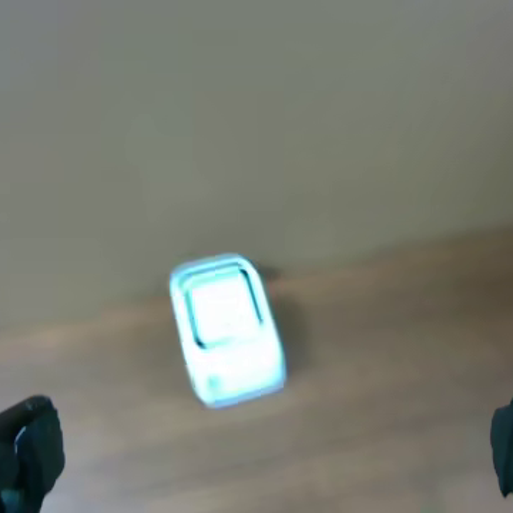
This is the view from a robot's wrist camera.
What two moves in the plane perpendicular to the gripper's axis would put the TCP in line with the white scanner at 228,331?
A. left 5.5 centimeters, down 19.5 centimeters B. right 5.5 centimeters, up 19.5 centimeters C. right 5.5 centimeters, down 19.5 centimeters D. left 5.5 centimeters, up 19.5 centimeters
A
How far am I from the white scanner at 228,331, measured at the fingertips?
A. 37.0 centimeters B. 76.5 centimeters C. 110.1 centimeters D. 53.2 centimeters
A
